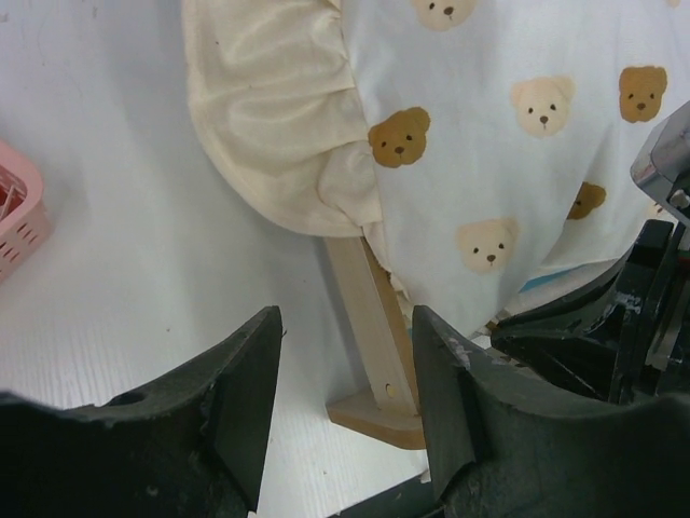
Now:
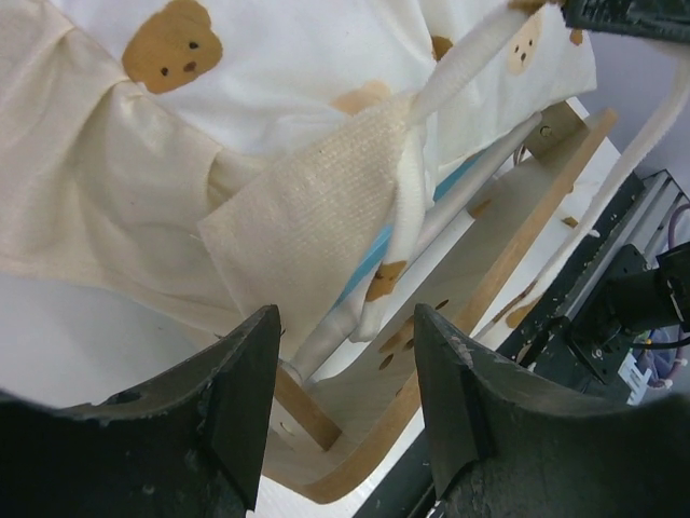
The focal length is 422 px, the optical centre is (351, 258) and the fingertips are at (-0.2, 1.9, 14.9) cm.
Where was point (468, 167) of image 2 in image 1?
[578, 269]
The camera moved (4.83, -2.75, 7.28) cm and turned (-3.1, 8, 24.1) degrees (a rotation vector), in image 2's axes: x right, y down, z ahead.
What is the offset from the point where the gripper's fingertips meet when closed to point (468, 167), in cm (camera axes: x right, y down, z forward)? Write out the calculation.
In image 1: (578, 269)
Lens distortion: too large to triangulate
Depth ≈ 30.9 cm
Right of the camera = (x - centre x) × depth / focal length = (468 - 351) × 30.9 / 422 = 8.6 cm
Down from the camera = (y - centre y) × depth / focal length = (167 - 258) × 30.9 / 422 = -6.7 cm
From the fingertips = (right, down, depth) - fingertips = (8.6, -6.7, 30.9) - (-0.2, 1.9, 14.9) = (8.8, -8.6, 16.0) cm
If I closed now, would that point be between the fingertips? no
